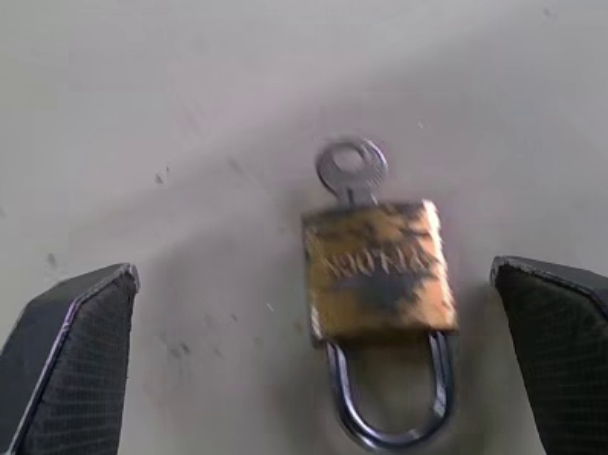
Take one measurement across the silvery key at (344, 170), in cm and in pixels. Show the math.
Actual size ≈ 1.3 cm
Endpoints: (316, 170), (387, 170)
Size in the image = 387 − 316 = 71 px
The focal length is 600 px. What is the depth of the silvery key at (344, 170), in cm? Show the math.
Distance = focal length × actual size / size in the image = 600 × 1.3 / 71 = 11.0 cm
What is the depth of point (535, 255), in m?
0.103
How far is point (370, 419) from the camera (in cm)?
9.8
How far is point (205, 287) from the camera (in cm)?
11.1
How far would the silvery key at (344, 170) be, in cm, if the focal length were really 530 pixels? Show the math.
Distance = focal length × actual size / size in the image = 530 × 1.3 / 71 = 9.7 cm
